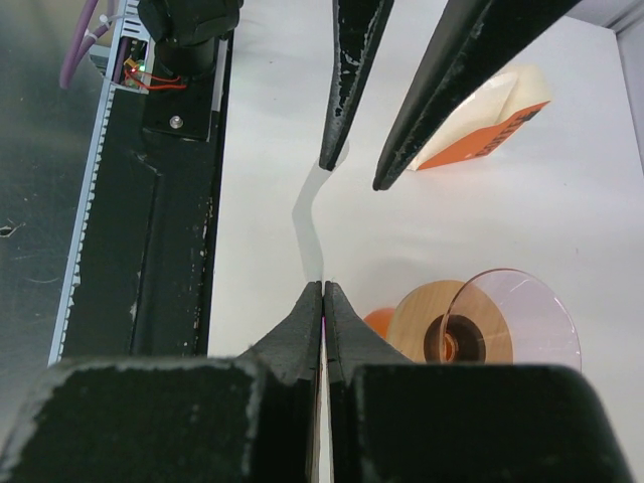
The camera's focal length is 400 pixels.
Which one is more in the foreground, the spot at (212, 457) or the spot at (189, 74)?
Answer:
The spot at (212, 457)
Determine whether the spot at (584, 23) or the spot at (261, 248) is closer to the camera.
Answer:
The spot at (261, 248)
The spot at (189, 74) to the spot at (261, 248), how far? Use mm.
Answer:
~218 millimeters
Compute the depth of the spot at (74, 94) in camera coordinates. Use mm.
Answer:
~430 millimeters
How far is the spot at (365, 291) located from the spot at (74, 94)? Use mm.
Answer:
~397 millimeters
